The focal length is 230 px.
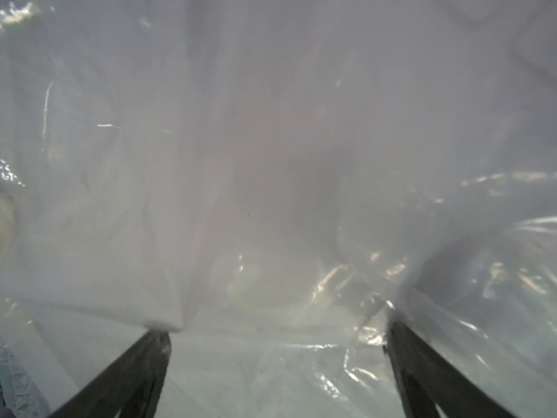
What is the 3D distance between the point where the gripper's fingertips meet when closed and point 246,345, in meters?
0.064

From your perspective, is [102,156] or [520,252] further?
[102,156]

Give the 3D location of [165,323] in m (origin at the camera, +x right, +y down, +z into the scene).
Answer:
(-0.085, 0.080, 0.177)

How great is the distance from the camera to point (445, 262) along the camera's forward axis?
8.8 cm

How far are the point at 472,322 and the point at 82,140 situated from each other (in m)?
0.210

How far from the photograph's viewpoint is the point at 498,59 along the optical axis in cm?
6.2

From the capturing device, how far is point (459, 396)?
0.202ft

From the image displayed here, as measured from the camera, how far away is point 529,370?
8.7 centimetres

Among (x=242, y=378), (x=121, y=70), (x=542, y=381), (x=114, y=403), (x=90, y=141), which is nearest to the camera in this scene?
(x=114, y=403)

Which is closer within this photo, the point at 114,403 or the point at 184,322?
the point at 114,403

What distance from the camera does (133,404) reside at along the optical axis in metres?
0.080

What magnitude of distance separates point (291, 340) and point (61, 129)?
0.591ft

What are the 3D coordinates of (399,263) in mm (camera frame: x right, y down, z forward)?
(49, 20, 95)

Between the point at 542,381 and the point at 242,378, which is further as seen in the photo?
the point at 242,378

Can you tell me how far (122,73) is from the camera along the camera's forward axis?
0.366ft

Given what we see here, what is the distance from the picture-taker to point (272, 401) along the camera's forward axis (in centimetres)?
15.4

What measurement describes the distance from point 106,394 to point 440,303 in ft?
0.378

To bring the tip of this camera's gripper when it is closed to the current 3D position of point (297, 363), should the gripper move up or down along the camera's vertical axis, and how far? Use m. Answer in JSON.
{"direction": "down", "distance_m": 0.033}

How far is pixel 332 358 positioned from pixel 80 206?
0.608 feet

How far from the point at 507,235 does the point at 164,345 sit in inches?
5.06

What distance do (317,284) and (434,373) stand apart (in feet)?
0.174

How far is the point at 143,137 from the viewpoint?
0.120 m

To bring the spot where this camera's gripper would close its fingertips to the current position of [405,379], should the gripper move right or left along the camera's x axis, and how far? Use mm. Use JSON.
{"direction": "right", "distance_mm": 47}

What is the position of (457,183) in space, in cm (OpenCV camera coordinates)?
(5.8, -0.8, 7.7)

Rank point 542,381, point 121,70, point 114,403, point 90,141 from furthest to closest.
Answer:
point 90,141
point 121,70
point 542,381
point 114,403

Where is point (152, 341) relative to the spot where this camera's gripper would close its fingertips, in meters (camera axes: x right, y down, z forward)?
(-0.045, -0.005, -0.011)

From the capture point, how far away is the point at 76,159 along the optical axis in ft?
0.474
